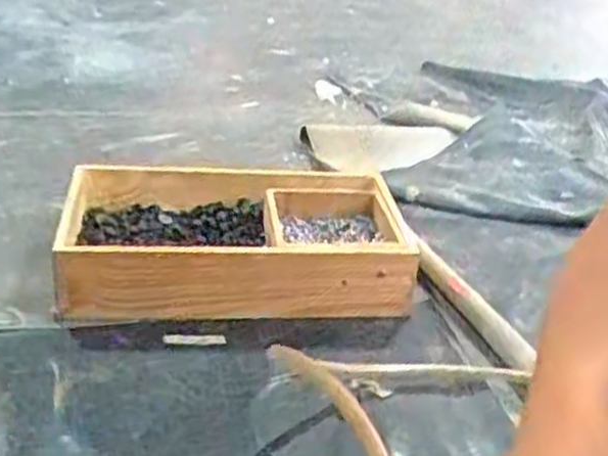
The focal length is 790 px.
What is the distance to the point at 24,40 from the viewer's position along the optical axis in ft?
4.424

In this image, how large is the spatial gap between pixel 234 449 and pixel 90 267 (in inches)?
9.28

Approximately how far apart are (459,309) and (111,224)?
0.399m

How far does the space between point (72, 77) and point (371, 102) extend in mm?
561

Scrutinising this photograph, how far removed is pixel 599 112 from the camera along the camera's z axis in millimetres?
1419

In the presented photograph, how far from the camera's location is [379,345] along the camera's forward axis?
2.757 ft

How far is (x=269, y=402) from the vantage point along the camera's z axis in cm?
70.9

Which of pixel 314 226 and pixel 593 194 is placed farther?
pixel 593 194

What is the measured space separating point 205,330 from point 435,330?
239 mm

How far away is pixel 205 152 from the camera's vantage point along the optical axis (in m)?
1.268

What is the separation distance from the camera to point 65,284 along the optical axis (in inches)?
30.32

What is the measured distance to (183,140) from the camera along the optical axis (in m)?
1.245

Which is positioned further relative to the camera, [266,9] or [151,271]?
[266,9]

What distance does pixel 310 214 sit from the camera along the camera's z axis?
922 millimetres

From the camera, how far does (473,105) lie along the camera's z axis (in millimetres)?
1520

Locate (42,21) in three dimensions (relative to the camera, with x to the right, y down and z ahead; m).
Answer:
(-0.462, -0.364, 1.416)

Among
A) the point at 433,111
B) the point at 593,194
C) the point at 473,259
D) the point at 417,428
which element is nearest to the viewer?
the point at 417,428

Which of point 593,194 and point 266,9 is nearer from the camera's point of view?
point 593,194

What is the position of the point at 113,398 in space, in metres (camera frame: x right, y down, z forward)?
(-0.166, 0.149, 0.698)

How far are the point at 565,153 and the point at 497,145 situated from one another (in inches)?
4.62

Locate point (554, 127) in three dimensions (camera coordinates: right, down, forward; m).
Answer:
(0.446, -0.179, 1.401)

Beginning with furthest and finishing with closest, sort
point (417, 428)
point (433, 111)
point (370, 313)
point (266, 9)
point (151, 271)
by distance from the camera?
1. point (266, 9)
2. point (433, 111)
3. point (370, 313)
4. point (151, 271)
5. point (417, 428)

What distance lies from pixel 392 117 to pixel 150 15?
2.446 feet
